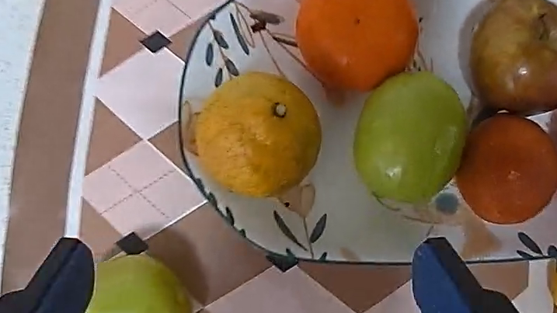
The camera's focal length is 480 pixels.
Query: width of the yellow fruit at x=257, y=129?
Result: About 5.6 cm
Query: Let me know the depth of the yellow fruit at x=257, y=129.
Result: About 19.8 cm
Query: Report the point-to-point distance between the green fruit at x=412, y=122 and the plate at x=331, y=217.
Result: About 7.0 cm
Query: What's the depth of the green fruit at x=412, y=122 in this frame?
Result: About 19.8 cm
